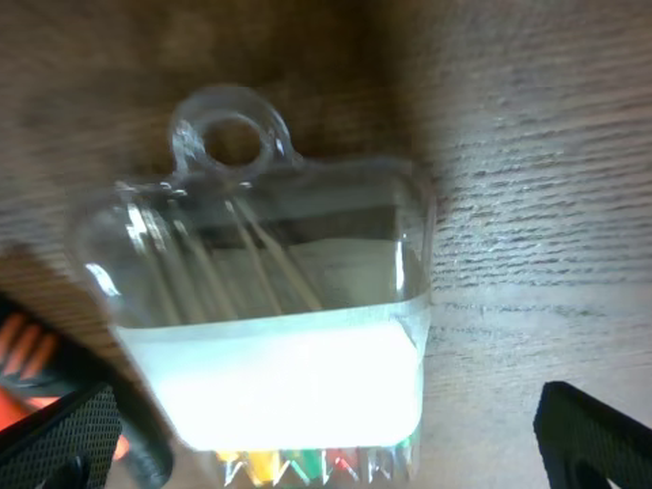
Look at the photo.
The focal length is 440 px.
<question>Is the surface at (503, 265) at a shallower depth than the surface at (128, 63)? (yes/no)</question>
<answer>No.</answer>
<question>What's the camera's distance to the surface at (553, 283) (centimeters)?</question>
<answer>It's 12.7 centimeters away.</answer>
<question>Do you think the surface at (87, 340) or the surface at (633, 375) is closer to the camera?</question>
<answer>Closer: the surface at (87, 340)</answer>
<question>Quick one: depth of the surface at (446, 258) (centimeters)?</question>
<answer>I'd estimate 12.0 centimeters.</answer>
